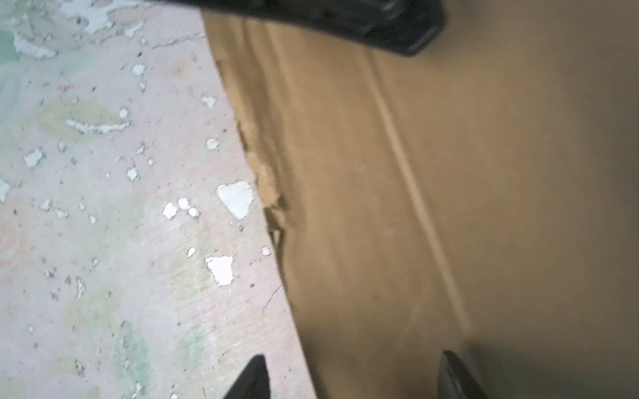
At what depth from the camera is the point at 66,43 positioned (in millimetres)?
217

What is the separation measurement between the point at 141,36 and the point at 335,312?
0.19 m

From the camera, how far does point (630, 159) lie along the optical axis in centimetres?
10.1

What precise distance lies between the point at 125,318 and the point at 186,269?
0.132 feet

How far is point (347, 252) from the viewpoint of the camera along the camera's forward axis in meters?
0.11

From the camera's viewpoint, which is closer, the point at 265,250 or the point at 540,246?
the point at 540,246

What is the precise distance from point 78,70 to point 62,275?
0.11 m

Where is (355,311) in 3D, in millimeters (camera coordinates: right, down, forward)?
(12, 33, 110)

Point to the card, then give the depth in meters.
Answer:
[539,173], 0.105 meters

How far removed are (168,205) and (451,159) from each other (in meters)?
0.15

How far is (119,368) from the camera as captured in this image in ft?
0.64

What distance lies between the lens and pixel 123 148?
0.668 ft

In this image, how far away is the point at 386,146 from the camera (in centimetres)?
11.3

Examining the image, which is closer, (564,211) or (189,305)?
(564,211)

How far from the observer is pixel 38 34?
0.22m

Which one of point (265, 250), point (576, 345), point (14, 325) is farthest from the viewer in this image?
point (14, 325)

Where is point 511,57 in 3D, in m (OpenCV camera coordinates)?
(0.065, -0.045, 0.109)

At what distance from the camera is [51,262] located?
8.12 inches
